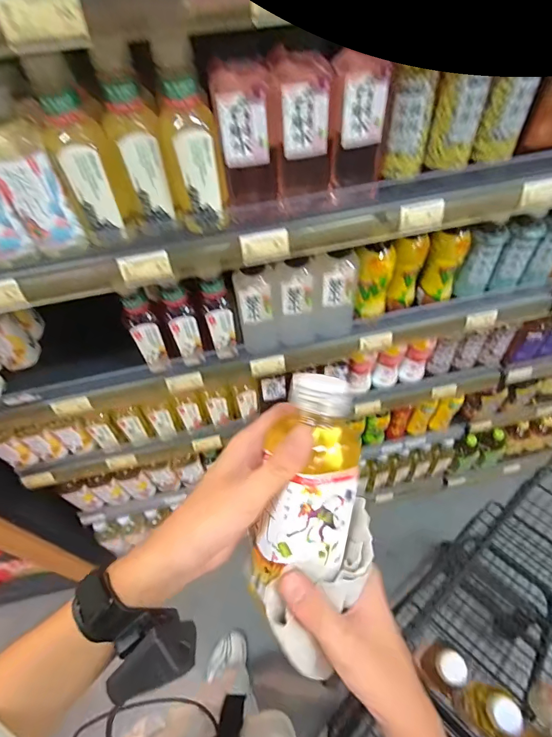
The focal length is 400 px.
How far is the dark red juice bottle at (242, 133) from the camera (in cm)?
51.1
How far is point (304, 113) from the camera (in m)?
0.481
